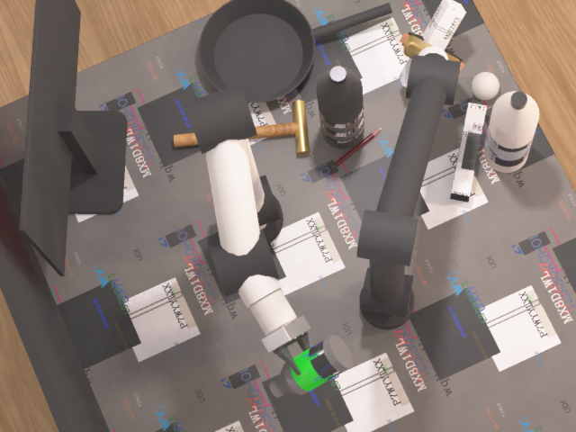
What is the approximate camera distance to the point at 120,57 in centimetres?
314.9

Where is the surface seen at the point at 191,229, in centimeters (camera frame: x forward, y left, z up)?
(303.8, 19.5, -2.8)

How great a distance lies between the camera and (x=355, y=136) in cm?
301.7

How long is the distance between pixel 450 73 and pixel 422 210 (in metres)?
0.372

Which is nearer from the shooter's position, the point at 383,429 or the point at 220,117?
the point at 220,117

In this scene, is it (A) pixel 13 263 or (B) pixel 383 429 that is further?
(B) pixel 383 429

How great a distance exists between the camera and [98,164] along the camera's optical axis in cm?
307.8

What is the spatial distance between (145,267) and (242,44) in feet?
1.680

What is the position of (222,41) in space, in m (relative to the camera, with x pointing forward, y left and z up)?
(3.140, 0.136, 0.363)

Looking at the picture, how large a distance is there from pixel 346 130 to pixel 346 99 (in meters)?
0.145

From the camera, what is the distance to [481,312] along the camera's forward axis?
9.694 feet

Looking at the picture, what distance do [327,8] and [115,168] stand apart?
555 mm

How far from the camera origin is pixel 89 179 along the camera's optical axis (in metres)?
3.070

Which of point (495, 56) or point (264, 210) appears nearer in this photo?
point (264, 210)

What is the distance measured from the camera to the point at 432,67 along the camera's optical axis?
9.018 ft

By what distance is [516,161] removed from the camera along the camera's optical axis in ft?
9.719

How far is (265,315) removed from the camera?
102.86 inches
